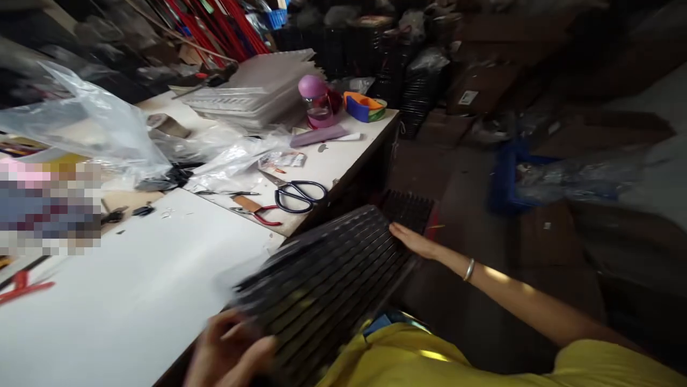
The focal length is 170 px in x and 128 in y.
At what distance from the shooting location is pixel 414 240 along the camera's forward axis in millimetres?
361

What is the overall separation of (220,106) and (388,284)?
63.4cm

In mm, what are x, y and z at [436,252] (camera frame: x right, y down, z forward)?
(169, 158, 330)

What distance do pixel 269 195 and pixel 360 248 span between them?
9.21 inches

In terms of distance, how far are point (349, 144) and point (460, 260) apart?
42.1 cm

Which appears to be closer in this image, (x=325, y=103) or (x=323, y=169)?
(x=323, y=169)

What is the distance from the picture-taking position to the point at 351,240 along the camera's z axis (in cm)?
31.1

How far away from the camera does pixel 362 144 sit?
43.9cm

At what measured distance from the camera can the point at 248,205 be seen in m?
0.340

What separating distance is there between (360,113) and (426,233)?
0.553 metres

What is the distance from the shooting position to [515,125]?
1.306 meters

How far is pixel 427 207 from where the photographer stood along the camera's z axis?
24.73 inches

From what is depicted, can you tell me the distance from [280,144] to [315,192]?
0.210 m

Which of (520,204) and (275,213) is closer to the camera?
(275,213)

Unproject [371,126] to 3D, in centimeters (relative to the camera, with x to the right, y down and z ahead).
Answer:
(6.2, -25.5, 48.6)

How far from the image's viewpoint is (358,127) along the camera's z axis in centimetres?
48.6

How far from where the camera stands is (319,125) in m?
0.500

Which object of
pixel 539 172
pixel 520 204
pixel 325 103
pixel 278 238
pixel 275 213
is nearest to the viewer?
pixel 278 238

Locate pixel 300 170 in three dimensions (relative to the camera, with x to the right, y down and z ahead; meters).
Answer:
(-0.118, -0.067, 0.395)

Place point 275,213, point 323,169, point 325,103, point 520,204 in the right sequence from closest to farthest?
point 275,213 < point 323,169 < point 325,103 < point 520,204

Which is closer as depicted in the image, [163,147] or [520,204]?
[163,147]

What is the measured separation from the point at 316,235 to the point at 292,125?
42.4 centimetres

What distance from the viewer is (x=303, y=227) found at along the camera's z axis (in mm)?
312
